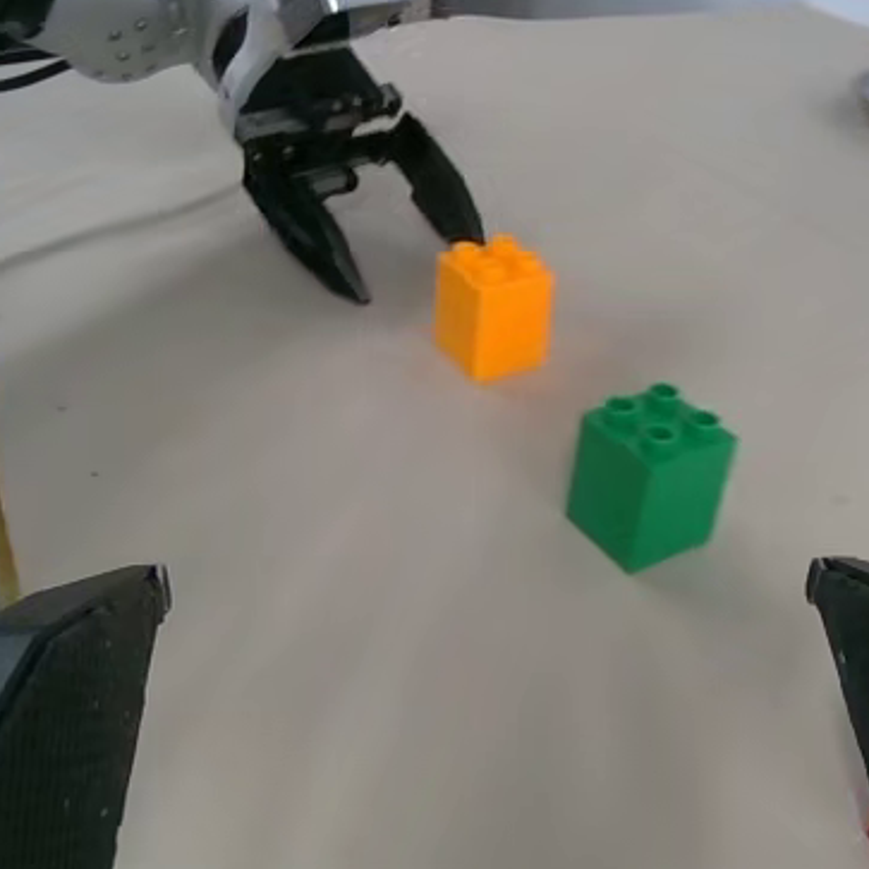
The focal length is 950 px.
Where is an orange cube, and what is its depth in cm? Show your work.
Position in the image: (499, 286)
Opposite edges: (494, 240), (494, 379)
Apparent span = 379 − 240 = 139 px
Actual span ≈ 5.0 cm
Depth = focal length × actual span ÷ apparent span = 950 × 5.0 ÷ 139 = 34.2 cm
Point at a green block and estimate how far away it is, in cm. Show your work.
Position in the image: (652, 453)
Opposite edges: (623, 567), (672, 386)
Apparent span = √((672 − 623)² + (567 − 386)²) = 188 px
Actual span ≈ 5.5 cm
Depth = focal length × actual span ÷ apparent span = 950 × 5.5 ÷ 188 = 27.8 cm
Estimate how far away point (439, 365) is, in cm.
35.5
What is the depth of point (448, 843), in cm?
20.4
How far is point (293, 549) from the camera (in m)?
0.273
